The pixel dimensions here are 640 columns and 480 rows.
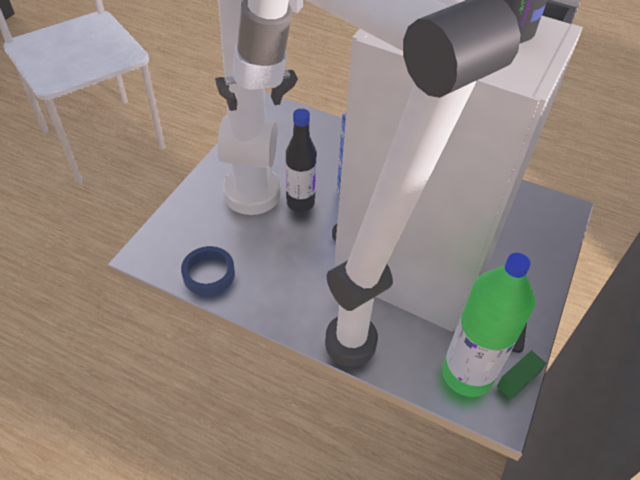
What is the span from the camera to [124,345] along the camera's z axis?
211.6cm

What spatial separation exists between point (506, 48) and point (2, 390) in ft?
6.537

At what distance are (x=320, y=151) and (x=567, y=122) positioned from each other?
1966 millimetres

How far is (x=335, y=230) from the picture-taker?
1.230 meters

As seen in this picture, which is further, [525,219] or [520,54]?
[525,219]

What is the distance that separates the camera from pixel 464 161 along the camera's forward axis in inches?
32.55

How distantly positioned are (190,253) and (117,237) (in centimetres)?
135.7

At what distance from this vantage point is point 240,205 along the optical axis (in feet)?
4.081

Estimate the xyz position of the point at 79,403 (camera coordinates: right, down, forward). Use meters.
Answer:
(-0.765, 0.520, 1.980)

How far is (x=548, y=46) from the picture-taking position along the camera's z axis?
78.2cm

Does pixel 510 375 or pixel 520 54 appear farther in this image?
pixel 510 375

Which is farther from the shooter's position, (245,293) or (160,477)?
(160,477)

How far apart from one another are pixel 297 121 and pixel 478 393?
0.560m

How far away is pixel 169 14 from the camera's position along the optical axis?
3.416 metres

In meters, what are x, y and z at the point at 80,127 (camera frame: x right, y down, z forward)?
(-1.080, -0.508, 2.809)

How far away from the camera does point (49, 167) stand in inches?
104.03

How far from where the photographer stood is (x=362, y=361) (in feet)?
3.429

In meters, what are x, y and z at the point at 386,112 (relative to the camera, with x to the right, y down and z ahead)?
(0.089, -0.171, 0.834)

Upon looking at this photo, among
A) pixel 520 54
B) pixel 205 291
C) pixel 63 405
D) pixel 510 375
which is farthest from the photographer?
pixel 63 405

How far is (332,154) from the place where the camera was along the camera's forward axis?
1387 millimetres

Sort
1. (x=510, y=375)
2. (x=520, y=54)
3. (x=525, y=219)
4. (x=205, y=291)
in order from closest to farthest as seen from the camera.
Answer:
(x=520, y=54) → (x=510, y=375) → (x=205, y=291) → (x=525, y=219)

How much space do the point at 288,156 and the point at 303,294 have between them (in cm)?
26.1

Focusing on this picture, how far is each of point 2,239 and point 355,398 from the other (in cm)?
147.7
